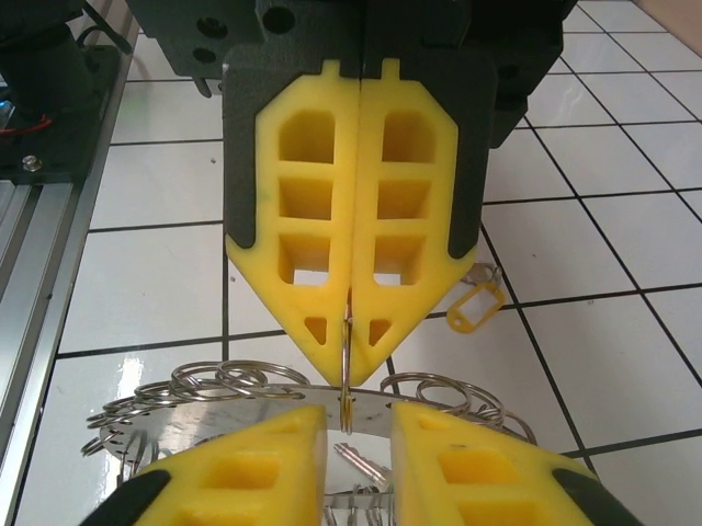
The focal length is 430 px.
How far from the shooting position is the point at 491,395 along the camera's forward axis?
25.1 centimetres

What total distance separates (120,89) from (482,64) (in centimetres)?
44.1

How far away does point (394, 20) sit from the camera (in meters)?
0.08

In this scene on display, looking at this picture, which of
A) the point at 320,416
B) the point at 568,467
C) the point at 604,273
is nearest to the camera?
the point at 568,467

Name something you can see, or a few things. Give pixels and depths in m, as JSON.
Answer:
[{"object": "yellow tag", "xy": [473, 307], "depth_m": 0.300}]

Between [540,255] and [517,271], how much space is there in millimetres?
27

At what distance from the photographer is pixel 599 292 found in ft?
1.04

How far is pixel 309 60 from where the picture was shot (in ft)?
0.27

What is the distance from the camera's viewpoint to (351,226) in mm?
86

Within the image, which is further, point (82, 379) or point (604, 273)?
point (604, 273)

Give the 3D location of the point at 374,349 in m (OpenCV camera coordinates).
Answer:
(0.005, 0.017, 0.091)

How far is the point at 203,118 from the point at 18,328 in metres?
0.23

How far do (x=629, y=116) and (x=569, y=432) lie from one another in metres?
0.38

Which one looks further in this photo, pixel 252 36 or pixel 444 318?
pixel 444 318

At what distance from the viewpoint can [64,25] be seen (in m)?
0.34

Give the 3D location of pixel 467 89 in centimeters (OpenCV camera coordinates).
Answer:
(2.3, -3.5, 8.4)

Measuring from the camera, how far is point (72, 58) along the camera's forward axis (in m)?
0.35

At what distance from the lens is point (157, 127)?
1.279 feet
